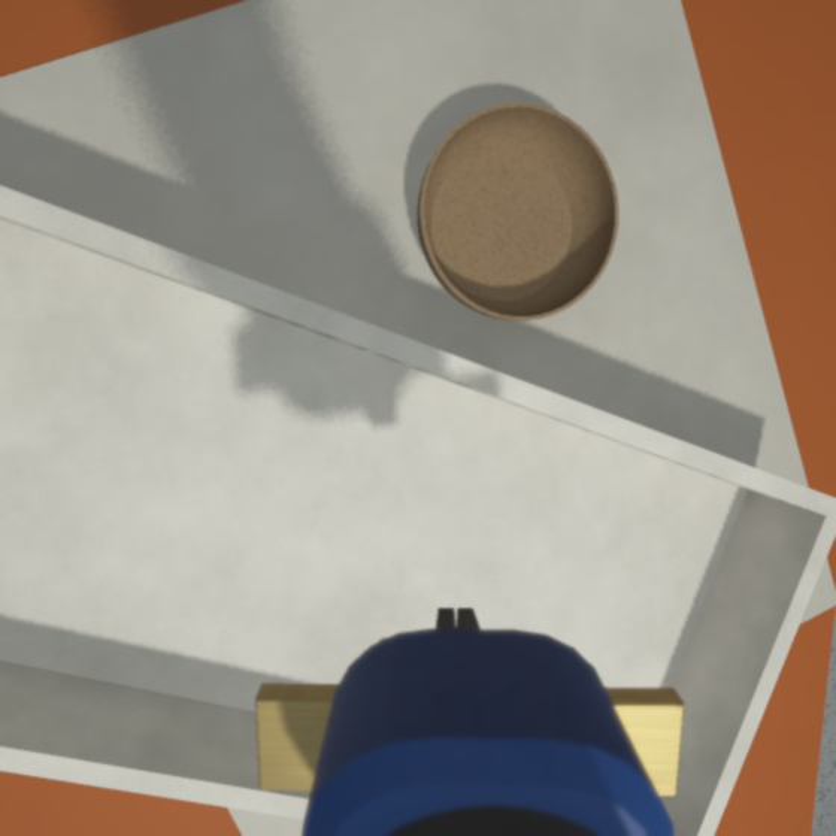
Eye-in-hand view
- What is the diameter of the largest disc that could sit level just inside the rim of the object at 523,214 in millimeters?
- about 83 mm
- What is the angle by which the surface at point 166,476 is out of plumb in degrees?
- about 90 degrees
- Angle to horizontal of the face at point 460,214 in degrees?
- about 0 degrees
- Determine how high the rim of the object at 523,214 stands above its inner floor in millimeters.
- about 24 mm
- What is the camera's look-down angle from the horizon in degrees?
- about 76 degrees
